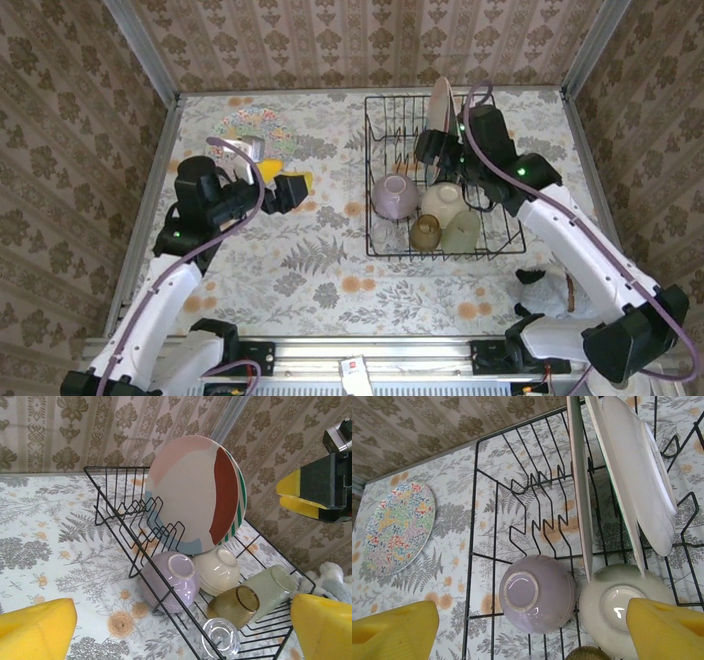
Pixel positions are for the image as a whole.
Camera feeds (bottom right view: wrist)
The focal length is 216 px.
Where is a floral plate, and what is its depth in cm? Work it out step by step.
Position in the image: (399, 528)
Opposite edges: (376, 572), (423, 483)
Size in pixels = sqrt((423 - 376)^2 + (572 - 483)^2) = 101 px
Actual size ≈ 25.2 cm
Depth = focal length * actual size / size in pixels = 216 * 25.2 / 101 = 53.9 cm
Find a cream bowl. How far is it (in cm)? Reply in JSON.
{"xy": [621, 608], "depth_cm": 22.7}
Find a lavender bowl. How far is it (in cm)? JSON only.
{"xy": [536, 594], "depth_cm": 26.6}
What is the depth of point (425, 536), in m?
0.506
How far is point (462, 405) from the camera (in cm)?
49.1
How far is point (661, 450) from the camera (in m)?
0.356
